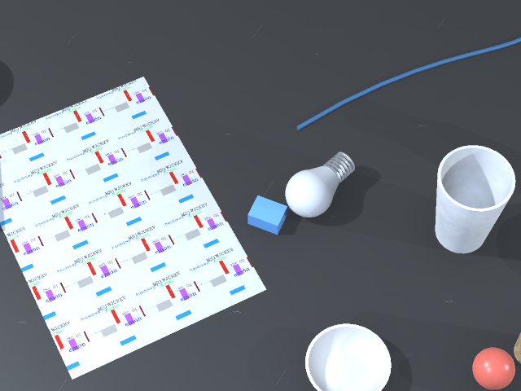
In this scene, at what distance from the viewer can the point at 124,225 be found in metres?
1.232

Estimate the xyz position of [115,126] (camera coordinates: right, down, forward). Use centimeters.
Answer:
(-15.8, -7.5, 129.5)

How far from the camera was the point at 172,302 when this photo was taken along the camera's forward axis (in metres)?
1.186

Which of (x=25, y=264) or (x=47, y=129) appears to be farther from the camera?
(x=47, y=129)

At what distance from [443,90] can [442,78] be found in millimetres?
16

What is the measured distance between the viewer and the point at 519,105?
1.311m

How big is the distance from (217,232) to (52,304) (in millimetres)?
182

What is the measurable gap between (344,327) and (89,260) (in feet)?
0.881

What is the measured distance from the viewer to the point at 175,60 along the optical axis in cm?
134.1

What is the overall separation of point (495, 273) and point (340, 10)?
370 mm

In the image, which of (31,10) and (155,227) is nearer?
(155,227)

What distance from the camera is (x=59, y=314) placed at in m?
1.179

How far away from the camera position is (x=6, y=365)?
1.152 m

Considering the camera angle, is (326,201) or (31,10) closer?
(326,201)

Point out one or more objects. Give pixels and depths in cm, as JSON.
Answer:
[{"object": "bulb", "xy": [317, 186], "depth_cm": 120.2}, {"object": "block", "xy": [267, 214], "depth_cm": 121.7}]

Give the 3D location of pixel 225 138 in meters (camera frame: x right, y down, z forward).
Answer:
(-0.037, -0.062, 1.288)

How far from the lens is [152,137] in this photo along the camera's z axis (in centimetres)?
128.8

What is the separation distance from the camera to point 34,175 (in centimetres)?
126.2
